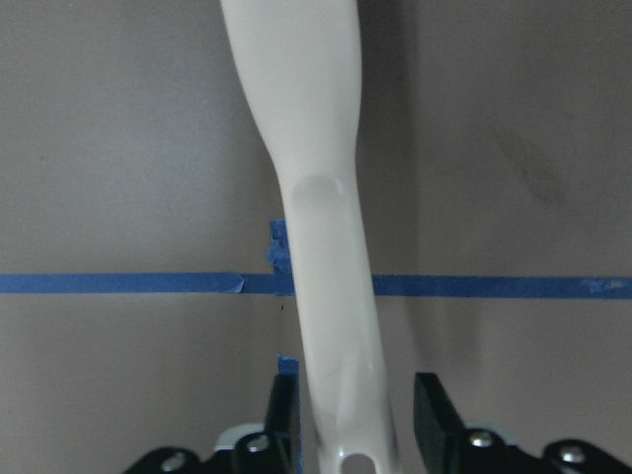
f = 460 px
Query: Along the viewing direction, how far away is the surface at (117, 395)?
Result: 0.234 m
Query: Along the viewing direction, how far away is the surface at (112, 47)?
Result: 0.182 m
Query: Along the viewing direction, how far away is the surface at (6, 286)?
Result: 0.220 m
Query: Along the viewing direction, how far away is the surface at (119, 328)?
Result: 0.222 m
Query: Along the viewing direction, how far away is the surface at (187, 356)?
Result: 0.222 m
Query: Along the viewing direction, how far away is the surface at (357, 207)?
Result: 0.149 m
